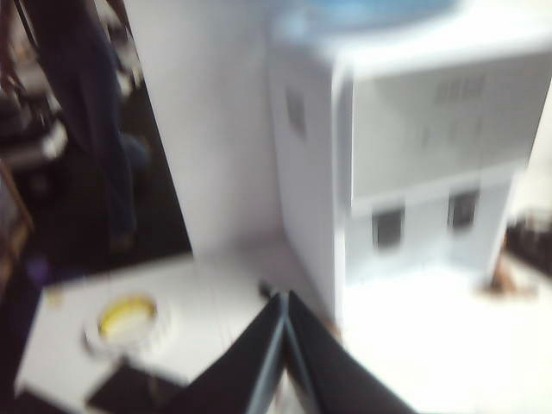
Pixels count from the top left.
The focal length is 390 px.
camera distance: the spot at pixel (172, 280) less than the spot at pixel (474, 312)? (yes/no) no
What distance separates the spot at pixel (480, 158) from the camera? 16.7 inches
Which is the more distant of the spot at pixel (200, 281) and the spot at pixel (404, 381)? the spot at pixel (200, 281)
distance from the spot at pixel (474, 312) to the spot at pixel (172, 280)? 18.3 inches
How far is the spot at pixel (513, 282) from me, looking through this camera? 22.9 inches
